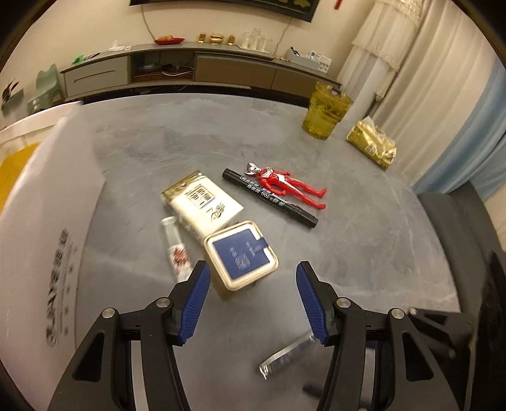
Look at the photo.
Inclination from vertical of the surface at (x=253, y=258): 88°
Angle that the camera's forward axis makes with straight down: 39°
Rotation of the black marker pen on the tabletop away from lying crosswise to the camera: 28°
